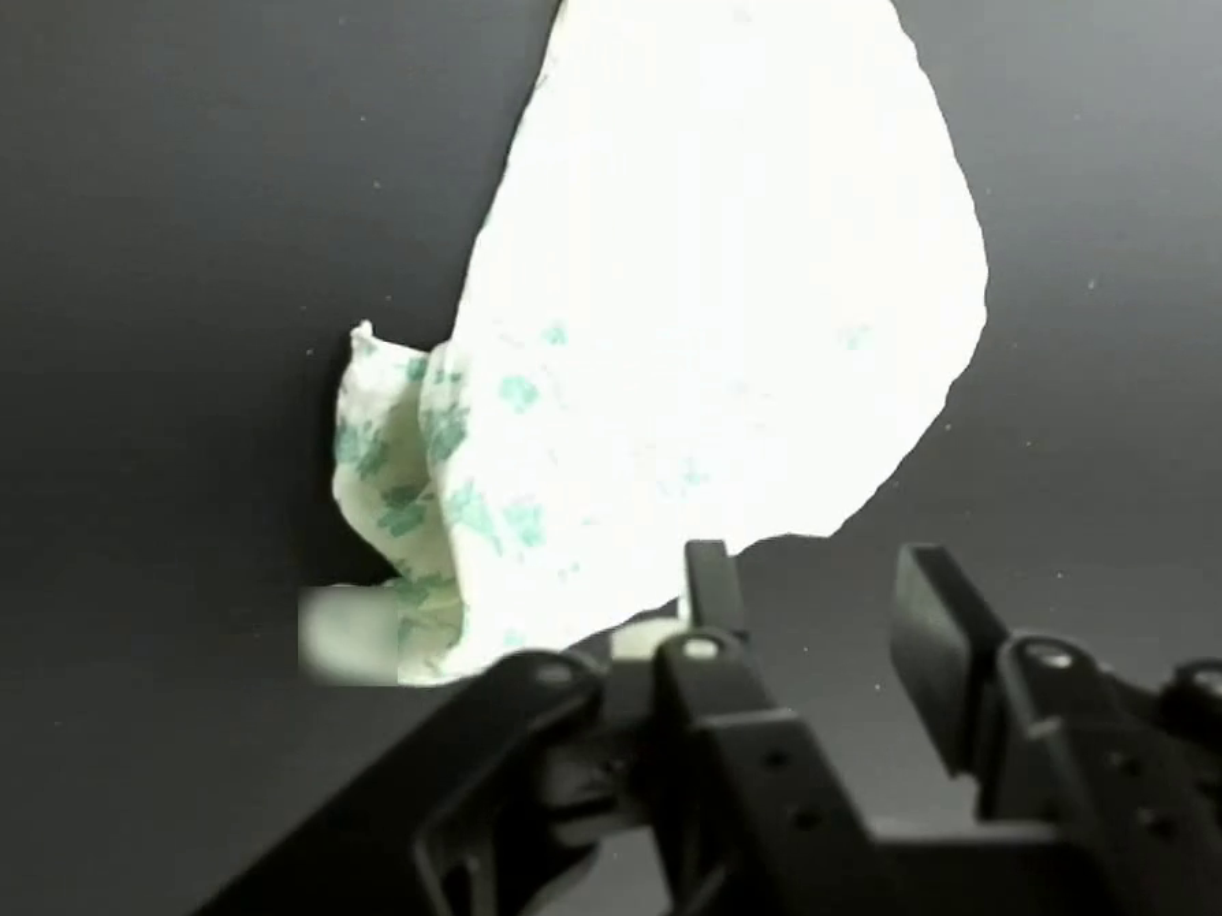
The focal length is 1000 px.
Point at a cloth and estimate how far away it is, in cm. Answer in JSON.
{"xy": [680, 387], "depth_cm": 32.9}
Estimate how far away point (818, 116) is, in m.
0.31
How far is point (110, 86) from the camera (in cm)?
26.7
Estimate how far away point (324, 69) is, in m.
0.28
